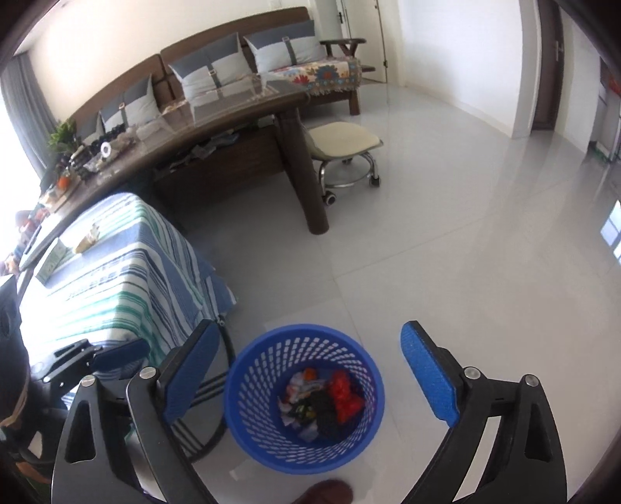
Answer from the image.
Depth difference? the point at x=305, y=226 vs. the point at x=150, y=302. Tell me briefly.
608 millimetres.
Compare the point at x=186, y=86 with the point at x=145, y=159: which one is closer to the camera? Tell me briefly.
the point at x=145, y=159
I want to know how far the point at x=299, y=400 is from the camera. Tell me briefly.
It's about 472 millimetres away.
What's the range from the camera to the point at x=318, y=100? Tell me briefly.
About 1377 millimetres.
